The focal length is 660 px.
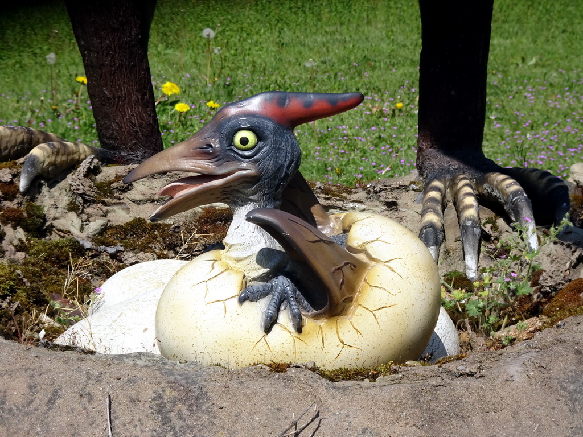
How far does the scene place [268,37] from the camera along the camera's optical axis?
9.72 m

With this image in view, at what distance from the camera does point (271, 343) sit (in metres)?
2.25

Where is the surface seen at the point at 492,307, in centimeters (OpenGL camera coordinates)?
(90, -40, -295)

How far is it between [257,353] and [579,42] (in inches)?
368

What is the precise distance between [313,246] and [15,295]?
1.60 m

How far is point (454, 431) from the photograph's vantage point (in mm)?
1912

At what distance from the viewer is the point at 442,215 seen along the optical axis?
3824 millimetres

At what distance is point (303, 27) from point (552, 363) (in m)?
8.91

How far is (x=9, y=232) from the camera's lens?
11.6 feet

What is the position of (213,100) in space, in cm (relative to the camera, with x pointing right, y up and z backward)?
(-85, 128, -721)

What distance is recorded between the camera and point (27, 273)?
10.6 ft

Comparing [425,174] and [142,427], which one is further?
[425,174]

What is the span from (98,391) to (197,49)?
7776 millimetres

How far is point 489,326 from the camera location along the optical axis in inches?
116

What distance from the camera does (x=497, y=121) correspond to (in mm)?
7410

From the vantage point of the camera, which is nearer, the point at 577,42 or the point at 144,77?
the point at 144,77

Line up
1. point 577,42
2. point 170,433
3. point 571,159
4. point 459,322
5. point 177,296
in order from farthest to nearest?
1. point 577,42
2. point 571,159
3. point 459,322
4. point 177,296
5. point 170,433

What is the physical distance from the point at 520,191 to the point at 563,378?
5.80 ft

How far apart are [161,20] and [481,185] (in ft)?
25.2

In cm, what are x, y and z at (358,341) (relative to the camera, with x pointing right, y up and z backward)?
(23, -43, -228)

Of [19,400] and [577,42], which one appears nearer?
[19,400]

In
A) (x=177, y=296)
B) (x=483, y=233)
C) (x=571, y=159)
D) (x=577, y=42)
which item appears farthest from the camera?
(x=577, y=42)

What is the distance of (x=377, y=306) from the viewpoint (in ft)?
7.60
